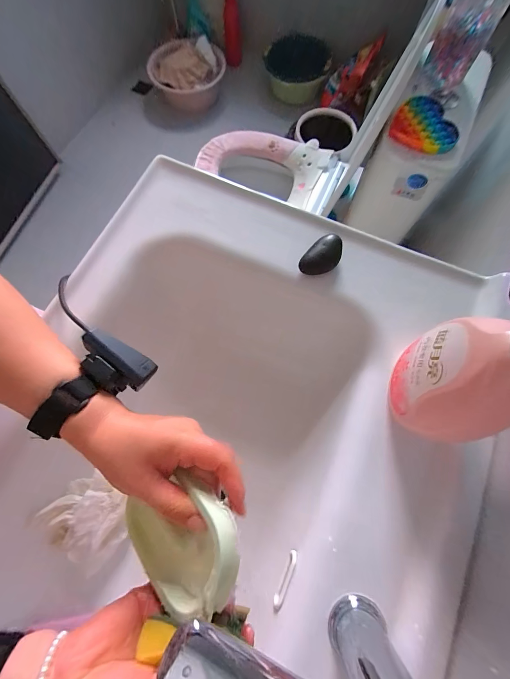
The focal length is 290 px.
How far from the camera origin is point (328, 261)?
13.74 inches

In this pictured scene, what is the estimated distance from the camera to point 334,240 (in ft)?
1.16

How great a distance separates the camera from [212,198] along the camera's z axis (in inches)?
15.73

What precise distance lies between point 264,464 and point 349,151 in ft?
3.60

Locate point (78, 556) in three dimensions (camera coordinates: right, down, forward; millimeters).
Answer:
(-224, 276, 363)

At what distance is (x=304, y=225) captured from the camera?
37.3 cm

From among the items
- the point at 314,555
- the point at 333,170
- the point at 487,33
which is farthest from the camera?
the point at 333,170

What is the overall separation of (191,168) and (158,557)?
0.46m

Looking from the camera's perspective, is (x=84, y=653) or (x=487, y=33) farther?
(x=487, y=33)

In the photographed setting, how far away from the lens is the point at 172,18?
1.94m

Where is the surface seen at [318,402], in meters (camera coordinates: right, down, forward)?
(0.089, 0.090, 0.404)

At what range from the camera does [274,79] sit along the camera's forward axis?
1.73 meters

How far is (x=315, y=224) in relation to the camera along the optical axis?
37.0 centimetres

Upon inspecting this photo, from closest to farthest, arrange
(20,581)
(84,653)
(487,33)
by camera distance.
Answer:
(84,653), (20,581), (487,33)

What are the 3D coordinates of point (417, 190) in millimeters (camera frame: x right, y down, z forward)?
(326, -298, 573)

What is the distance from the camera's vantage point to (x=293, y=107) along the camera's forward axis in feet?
5.60

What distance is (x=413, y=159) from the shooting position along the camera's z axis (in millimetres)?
532

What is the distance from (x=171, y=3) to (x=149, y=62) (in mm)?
669

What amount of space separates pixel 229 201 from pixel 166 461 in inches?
13.22

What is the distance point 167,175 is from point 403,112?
470 millimetres

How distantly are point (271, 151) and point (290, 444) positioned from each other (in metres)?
1.04

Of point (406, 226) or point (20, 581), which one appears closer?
point (20, 581)
